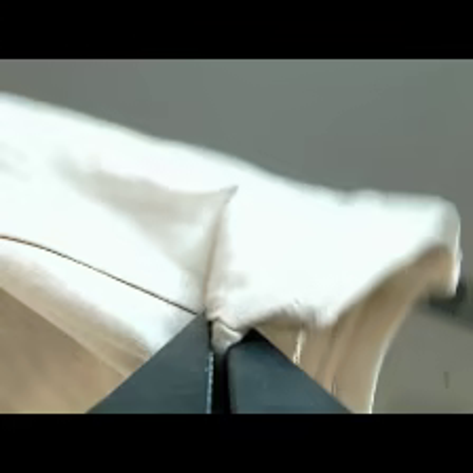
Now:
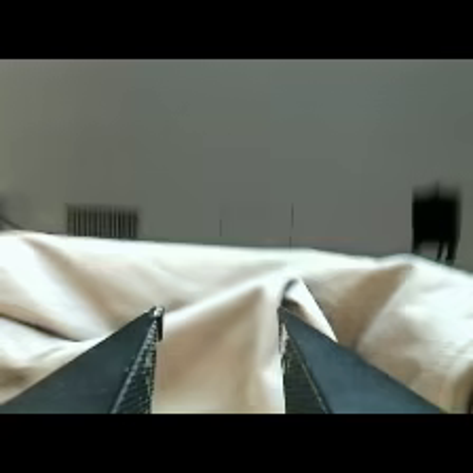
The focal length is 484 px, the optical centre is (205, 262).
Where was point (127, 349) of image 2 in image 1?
on the gripper
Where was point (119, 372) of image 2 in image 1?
on the gripper
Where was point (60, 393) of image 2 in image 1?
on the gripper
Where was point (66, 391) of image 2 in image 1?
on the gripper
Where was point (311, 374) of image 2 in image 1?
on the gripper
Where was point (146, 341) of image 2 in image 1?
on the gripper
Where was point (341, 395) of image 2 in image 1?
on the gripper
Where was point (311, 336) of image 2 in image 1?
on the gripper
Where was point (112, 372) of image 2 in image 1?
on the gripper
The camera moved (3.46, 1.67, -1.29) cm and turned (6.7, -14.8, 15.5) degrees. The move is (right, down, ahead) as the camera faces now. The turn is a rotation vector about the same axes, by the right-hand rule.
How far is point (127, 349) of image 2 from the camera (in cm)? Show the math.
In image 1: it moves with the camera, so can't triangulate
Estimated depth: about 13.0 cm
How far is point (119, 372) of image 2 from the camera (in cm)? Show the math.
In image 1: it moves with the camera, so can't triangulate
Estimated depth: about 11.8 cm
